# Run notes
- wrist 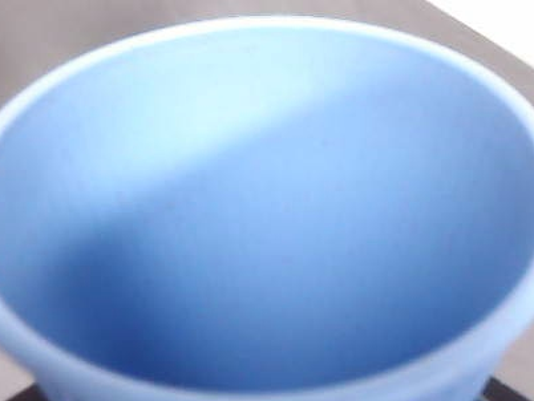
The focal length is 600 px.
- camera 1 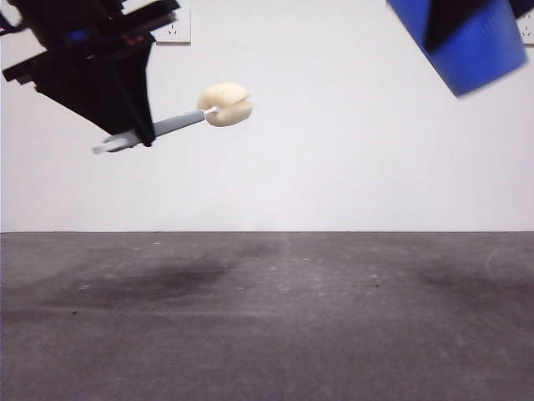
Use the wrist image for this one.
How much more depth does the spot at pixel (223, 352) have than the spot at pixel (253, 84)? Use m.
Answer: 0.03m
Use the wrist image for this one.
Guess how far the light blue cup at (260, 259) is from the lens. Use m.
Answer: 0.13m
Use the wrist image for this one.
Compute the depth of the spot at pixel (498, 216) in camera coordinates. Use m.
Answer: 0.09m
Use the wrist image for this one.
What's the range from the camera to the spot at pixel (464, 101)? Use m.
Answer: 0.09m
